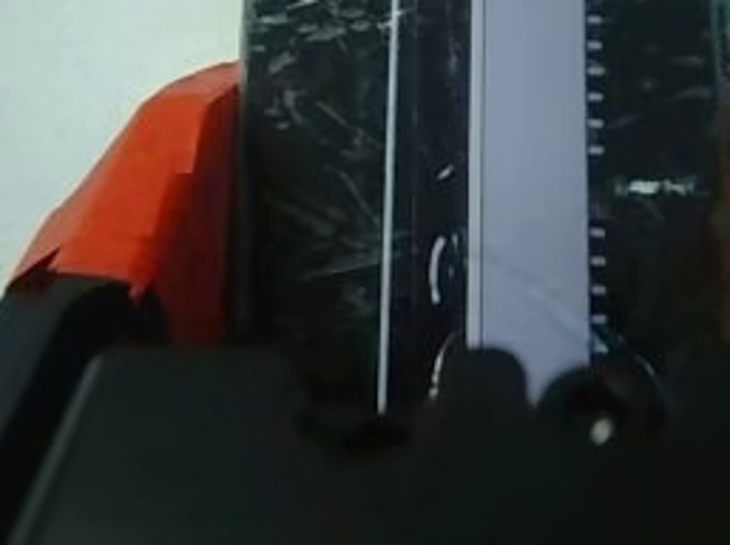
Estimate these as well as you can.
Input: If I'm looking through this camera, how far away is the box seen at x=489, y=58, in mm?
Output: 96 mm
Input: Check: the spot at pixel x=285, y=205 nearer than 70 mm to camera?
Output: no
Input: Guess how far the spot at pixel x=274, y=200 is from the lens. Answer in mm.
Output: 102 mm
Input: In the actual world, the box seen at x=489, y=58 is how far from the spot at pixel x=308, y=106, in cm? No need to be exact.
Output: 2 cm
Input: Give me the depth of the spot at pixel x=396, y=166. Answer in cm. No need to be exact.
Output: 10 cm
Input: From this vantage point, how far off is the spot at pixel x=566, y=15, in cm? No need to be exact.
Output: 10 cm
